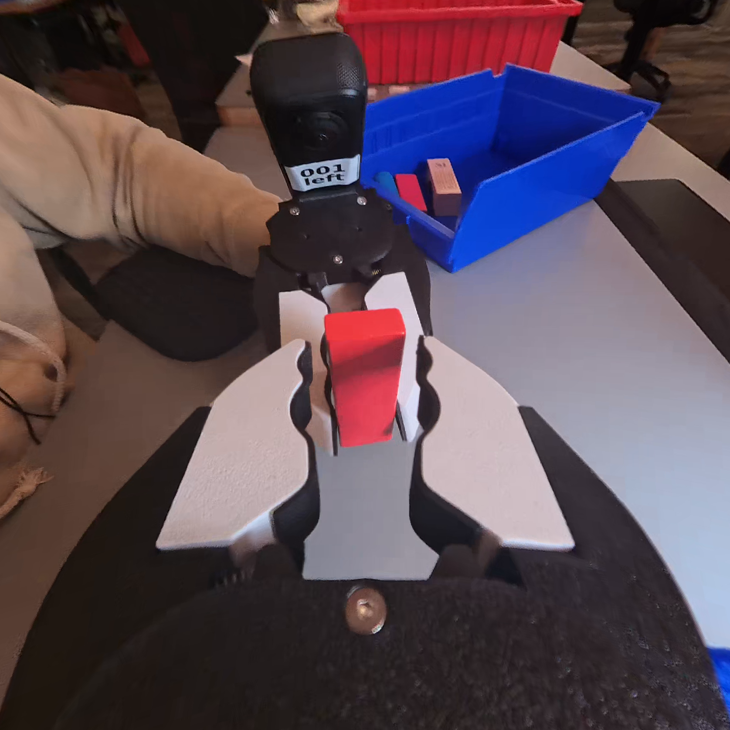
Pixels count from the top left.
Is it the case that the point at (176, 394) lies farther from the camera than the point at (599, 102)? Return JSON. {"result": false}
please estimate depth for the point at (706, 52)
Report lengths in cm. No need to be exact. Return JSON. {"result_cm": 340}
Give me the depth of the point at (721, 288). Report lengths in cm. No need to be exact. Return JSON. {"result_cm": 35}
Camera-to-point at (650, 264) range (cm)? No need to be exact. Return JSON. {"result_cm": 38}
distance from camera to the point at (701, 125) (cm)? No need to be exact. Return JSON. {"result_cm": 240}
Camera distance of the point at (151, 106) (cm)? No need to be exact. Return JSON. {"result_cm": 296}
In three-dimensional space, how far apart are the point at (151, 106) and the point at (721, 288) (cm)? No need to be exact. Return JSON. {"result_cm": 399}
